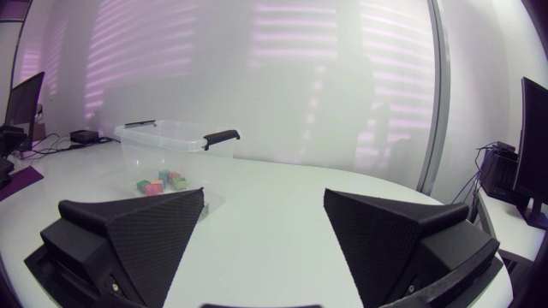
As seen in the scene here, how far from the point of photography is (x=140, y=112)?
842 millimetres

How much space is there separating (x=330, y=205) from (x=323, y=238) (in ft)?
0.99

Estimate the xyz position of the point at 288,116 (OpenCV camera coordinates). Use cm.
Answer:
(9.1, -11.0, 77.7)

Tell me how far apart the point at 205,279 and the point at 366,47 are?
0.92 metres

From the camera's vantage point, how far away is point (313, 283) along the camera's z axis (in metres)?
0.23

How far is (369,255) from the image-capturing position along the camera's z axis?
5.8 centimetres

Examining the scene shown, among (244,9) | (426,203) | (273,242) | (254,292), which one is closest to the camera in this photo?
(254,292)

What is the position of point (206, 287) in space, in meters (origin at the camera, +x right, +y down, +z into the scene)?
(-0.084, 0.202, 0.212)

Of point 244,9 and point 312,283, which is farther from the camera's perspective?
point 244,9

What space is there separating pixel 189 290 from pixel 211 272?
50 mm

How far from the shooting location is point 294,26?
2.275 feet

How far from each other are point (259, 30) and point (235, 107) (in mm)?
346

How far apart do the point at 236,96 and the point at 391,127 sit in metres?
0.69

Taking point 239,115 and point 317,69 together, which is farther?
point 239,115

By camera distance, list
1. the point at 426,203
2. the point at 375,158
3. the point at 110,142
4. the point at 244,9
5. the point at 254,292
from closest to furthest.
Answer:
the point at 254,292 < the point at 426,203 < the point at 244,9 < the point at 375,158 < the point at 110,142

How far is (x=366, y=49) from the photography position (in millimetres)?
679

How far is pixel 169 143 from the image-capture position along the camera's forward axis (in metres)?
0.30

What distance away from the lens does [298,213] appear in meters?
0.43

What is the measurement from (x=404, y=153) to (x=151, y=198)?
0.98m

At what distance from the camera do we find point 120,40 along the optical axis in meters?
0.77

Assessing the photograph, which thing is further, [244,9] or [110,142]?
[110,142]

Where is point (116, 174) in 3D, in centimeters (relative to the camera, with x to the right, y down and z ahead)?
(-50.2, 10.4, 50.9)

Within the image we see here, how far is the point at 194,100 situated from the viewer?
0.80 m
